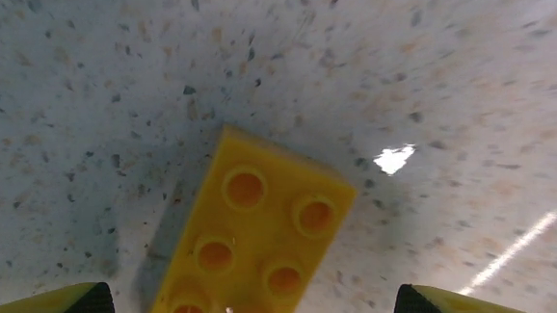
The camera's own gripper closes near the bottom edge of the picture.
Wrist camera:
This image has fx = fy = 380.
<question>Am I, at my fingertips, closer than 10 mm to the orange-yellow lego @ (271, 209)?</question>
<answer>no</answer>
